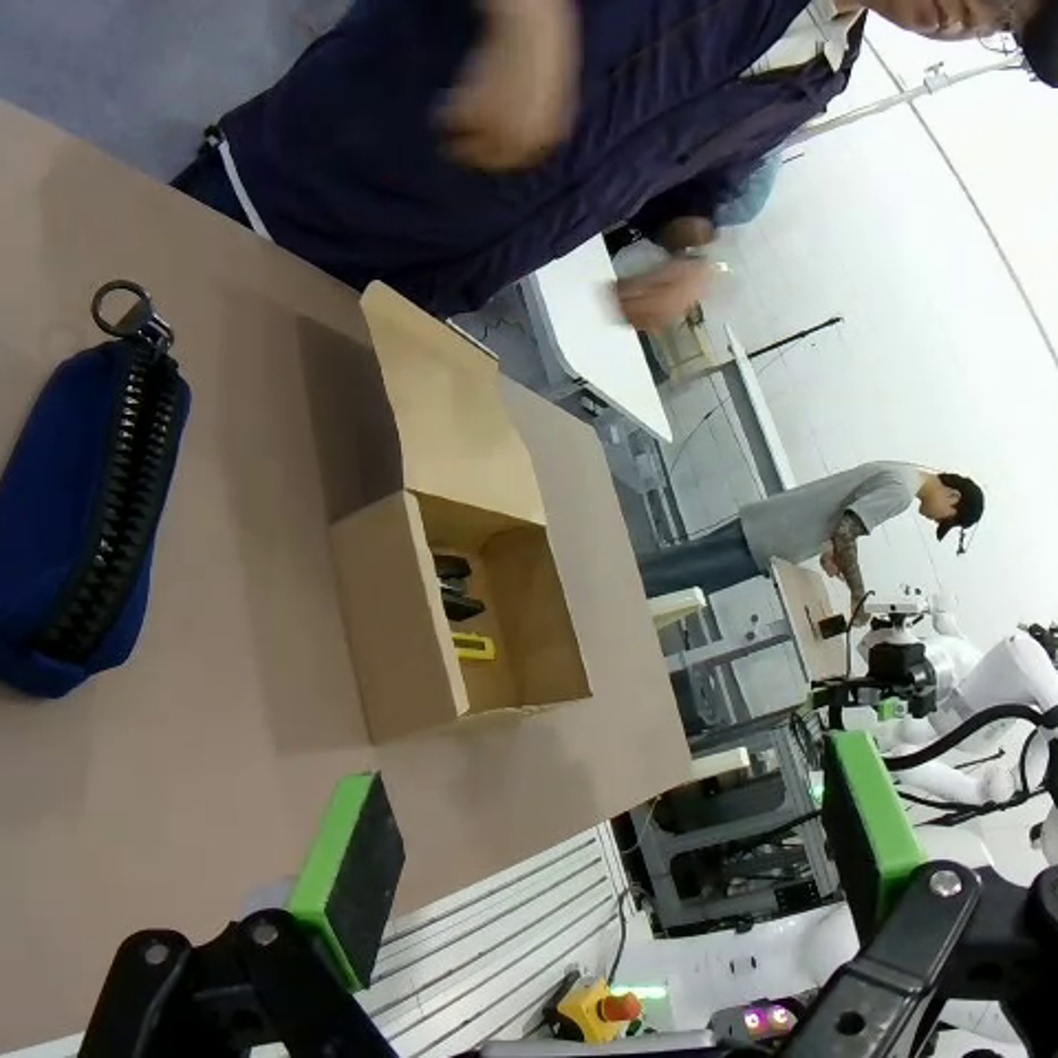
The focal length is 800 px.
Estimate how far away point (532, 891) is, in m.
0.935
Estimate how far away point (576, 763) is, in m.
0.877
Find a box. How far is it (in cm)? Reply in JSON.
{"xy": [424, 457], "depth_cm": 64.1}
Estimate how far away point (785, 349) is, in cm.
418.5
